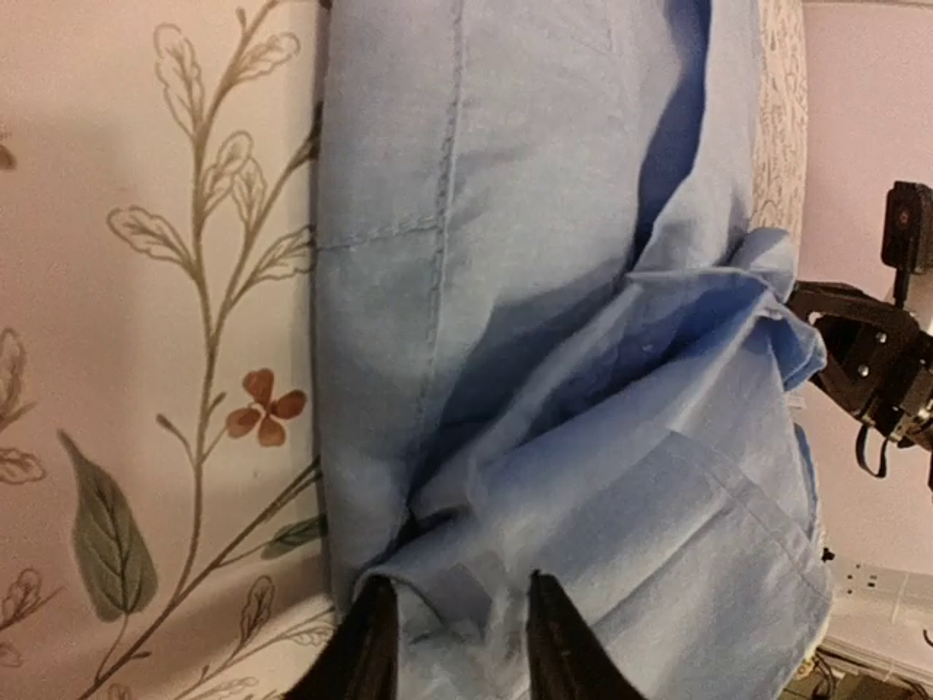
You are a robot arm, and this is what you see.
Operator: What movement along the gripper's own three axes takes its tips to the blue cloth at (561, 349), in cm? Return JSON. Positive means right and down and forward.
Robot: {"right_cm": 2.3, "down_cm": -3.5, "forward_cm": 4.4}
